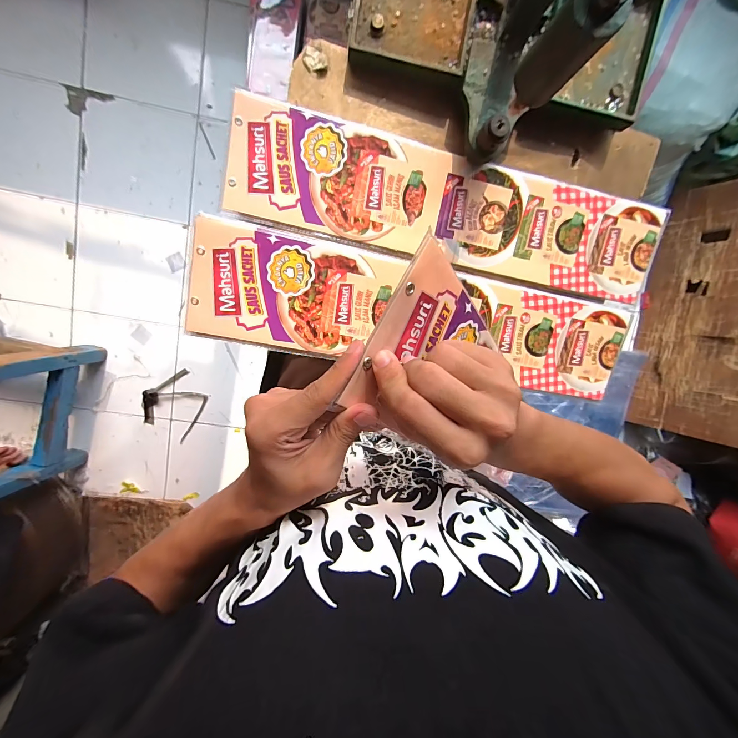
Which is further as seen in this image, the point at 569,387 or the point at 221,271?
the point at 569,387

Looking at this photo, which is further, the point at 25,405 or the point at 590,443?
the point at 25,405

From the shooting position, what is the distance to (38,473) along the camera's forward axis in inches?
38.25

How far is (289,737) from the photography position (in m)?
0.136

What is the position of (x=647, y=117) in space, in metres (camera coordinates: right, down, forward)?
(0.737, -0.665, 0.877)

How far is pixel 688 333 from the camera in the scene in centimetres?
113.5

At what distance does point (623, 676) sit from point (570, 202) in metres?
0.492

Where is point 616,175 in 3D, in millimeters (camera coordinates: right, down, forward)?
(346, -270, 463)

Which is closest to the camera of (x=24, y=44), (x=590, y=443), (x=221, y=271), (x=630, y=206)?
(x=590, y=443)

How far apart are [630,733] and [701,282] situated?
1.455 m

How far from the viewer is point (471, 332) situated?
30.0 centimetres

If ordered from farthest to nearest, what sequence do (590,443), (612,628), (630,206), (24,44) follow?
(24,44)
(630,206)
(590,443)
(612,628)

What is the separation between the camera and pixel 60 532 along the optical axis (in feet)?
3.604

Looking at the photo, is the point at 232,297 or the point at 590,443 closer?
the point at 590,443

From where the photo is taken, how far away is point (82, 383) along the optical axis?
3.604ft

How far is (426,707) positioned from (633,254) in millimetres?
569

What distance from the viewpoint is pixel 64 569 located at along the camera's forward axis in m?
1.112

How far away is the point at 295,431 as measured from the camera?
0.207m

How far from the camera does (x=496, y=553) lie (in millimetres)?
210

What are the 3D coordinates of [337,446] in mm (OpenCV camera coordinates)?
(-21, 51, 218)

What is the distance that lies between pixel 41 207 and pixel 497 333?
1.407 m

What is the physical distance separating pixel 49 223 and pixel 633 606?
156.4 cm

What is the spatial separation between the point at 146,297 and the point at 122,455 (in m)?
0.562
